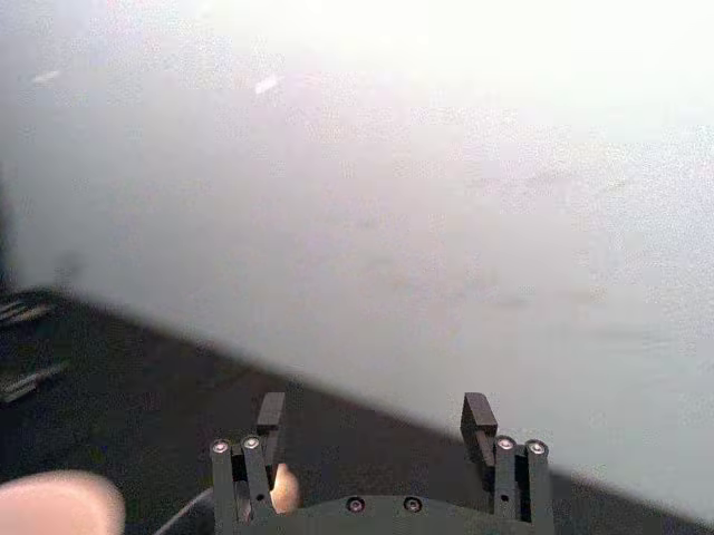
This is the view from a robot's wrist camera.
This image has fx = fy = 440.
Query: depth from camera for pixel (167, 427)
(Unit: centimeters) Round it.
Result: About 47 cm
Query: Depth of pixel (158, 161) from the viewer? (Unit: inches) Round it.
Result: About 24 in
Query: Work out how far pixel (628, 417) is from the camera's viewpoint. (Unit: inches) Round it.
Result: About 15 in
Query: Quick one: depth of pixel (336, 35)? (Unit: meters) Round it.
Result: About 0.43 m
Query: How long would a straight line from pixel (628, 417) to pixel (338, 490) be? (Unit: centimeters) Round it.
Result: About 27 cm
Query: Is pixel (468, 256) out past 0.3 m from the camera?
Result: Yep
